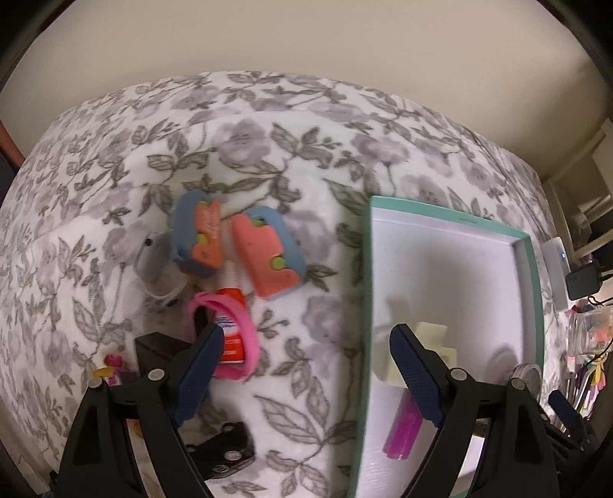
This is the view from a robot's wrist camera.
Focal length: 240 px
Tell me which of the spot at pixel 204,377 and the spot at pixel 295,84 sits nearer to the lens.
spot at pixel 204,377
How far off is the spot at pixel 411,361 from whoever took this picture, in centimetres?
8.5
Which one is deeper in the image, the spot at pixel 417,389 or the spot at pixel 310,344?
spot at pixel 310,344
